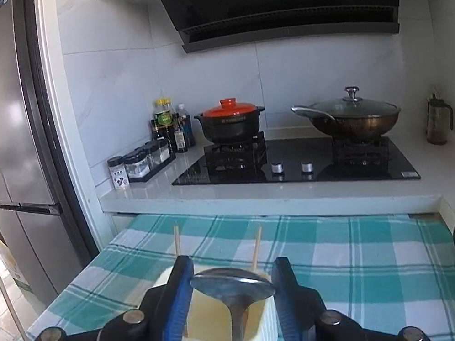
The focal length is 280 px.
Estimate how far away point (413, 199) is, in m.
0.581
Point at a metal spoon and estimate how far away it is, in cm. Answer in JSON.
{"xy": [237, 288], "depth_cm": 11.1}
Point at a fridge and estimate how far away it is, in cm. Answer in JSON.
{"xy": [52, 244], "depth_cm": 102.8}
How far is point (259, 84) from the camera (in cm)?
113.6
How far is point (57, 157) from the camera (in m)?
0.757
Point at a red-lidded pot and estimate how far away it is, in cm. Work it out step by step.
Position in the image: (232, 121)
Opposite edges: (204, 135), (260, 106)
Size in pixels = √((260 − 204)² + (135 − 106)²) = 63 px
Actual size ≈ 21.9 cm
Depth = focal length × actual size / size in pixels = 280 × 21.9 / 63 = 97.3 cm
